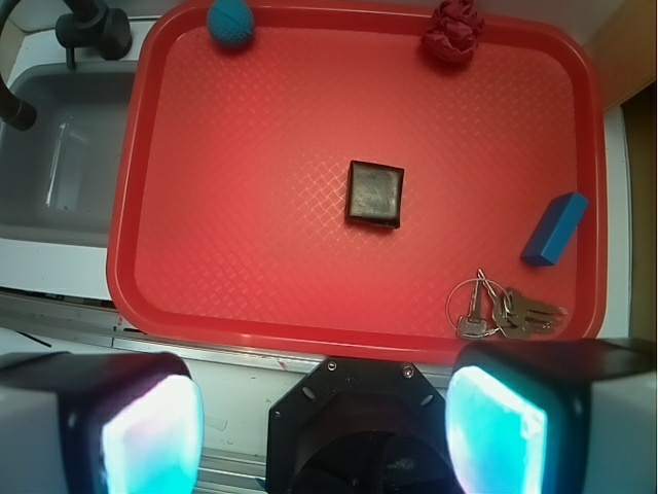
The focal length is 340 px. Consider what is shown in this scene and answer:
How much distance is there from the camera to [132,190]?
290mm

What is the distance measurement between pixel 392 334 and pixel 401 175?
5.14 inches

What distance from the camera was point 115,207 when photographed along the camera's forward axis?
285 millimetres

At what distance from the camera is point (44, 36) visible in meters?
0.33

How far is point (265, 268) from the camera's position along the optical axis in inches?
11.36

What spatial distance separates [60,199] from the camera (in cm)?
31.6

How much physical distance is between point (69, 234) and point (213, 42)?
0.23 meters

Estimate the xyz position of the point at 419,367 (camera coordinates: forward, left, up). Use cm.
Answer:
(26.6, -8.5, -9.2)

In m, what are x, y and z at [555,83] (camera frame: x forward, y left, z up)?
(0.297, -0.229, 0.158)

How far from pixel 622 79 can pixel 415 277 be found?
244 mm

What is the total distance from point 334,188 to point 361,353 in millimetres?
138

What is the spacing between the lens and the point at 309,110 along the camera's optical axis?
0.30 meters

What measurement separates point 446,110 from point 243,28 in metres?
0.19

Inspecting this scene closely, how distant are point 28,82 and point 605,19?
0.56 metres

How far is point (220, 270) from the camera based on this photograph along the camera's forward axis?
11.38 inches

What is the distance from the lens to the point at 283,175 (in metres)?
0.30

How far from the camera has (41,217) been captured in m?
0.31

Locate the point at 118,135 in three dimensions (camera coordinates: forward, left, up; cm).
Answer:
(32.0, 18.9, 11.4)
